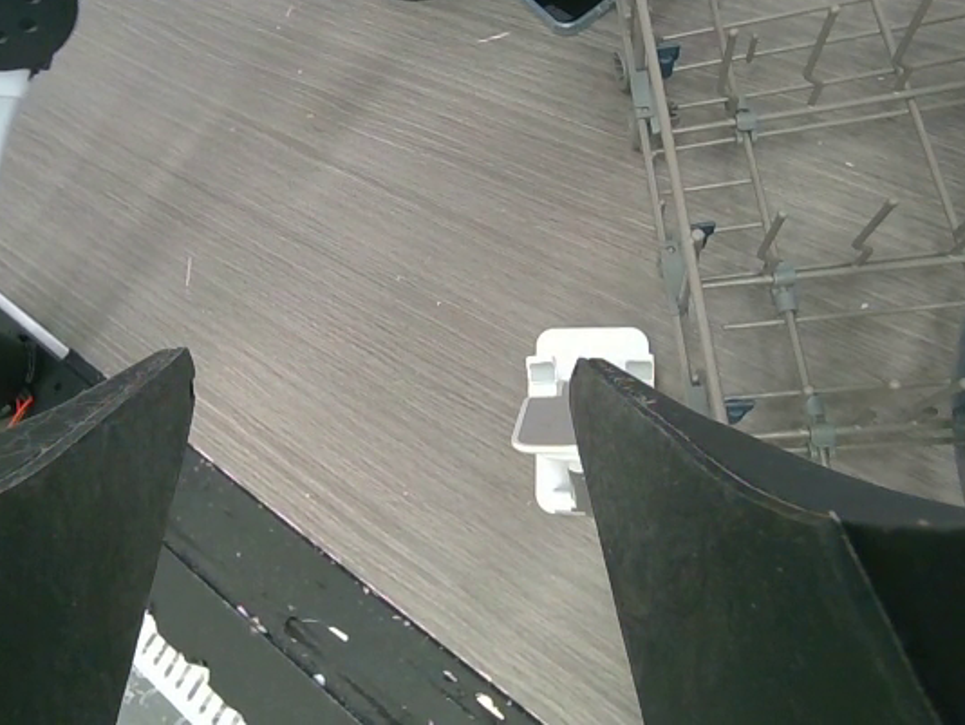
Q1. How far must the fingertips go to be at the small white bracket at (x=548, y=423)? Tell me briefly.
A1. Estimated at 20.2 centimetres.

